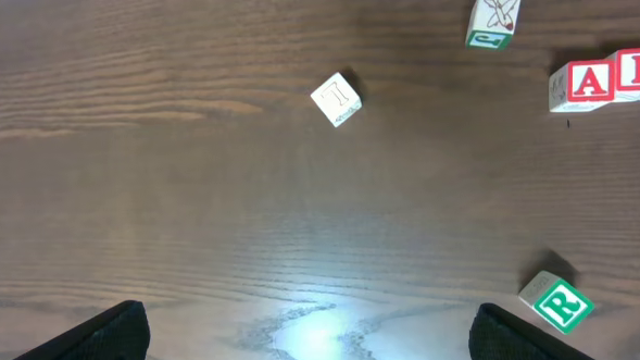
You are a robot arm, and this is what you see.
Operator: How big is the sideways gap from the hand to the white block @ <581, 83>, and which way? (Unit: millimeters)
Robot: 196 mm to the right.
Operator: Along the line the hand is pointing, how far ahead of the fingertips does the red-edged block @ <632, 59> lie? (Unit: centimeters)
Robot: 19.1 cm.
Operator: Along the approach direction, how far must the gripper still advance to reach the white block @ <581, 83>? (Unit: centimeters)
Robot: 18.7 cm.
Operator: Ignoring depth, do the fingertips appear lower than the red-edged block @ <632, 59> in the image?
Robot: Yes.
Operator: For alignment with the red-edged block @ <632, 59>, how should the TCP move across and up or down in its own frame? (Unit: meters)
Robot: 0.228 m to the right; 0.050 m up.
